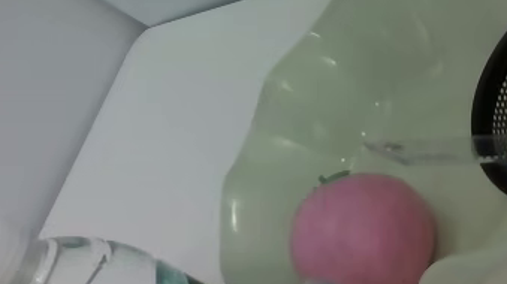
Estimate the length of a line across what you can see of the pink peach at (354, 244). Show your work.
True size ≈ 6.7 cm
Edges: (290, 254), (436, 233)
Size in pixels = sqrt((436 - 290)^2 + (254 - 233)^2) = 148 px
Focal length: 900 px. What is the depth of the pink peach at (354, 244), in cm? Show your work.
Depth = focal length * true size / size in pixels = 900 * 6.7 / 148 = 40.7 cm
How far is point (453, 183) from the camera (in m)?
0.438
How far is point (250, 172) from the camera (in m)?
0.500
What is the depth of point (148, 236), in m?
0.667
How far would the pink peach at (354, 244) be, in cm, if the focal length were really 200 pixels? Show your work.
Depth = focal length * true size / size in pixels = 200 * 6.7 / 148 = 9.1 cm
